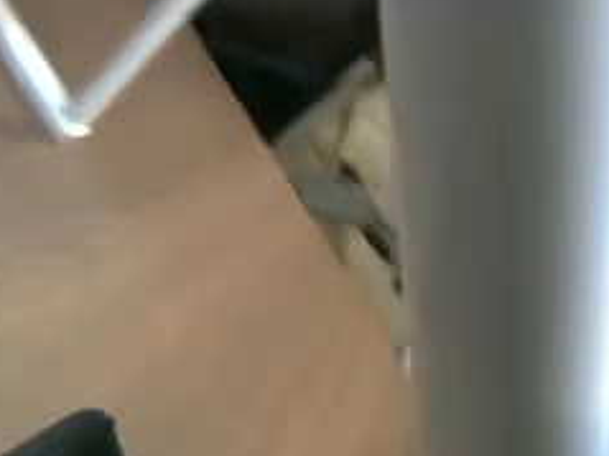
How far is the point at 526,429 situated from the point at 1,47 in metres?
0.595

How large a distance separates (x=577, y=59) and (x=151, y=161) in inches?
26.39

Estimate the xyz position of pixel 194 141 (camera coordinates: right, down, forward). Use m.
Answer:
(-0.102, -0.085, 0.827)

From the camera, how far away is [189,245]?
2.368ft

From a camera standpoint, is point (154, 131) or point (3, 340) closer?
point (3, 340)

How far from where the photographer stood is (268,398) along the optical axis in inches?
27.74

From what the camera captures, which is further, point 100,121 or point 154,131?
point 154,131

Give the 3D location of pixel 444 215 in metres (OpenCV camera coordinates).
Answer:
(0.017, -0.002, 0.099)

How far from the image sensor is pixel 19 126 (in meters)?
0.603

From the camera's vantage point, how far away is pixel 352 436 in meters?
0.798

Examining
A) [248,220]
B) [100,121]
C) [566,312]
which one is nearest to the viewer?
[566,312]

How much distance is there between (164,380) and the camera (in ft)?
1.966

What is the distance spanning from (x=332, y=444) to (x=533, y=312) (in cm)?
68.2

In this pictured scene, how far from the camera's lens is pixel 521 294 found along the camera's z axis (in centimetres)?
9.9

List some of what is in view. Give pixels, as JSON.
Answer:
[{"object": "pipette", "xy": [523, 154]}]

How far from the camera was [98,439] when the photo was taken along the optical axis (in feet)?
0.334

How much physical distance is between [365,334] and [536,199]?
0.874 meters

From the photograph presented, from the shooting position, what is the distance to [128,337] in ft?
1.938
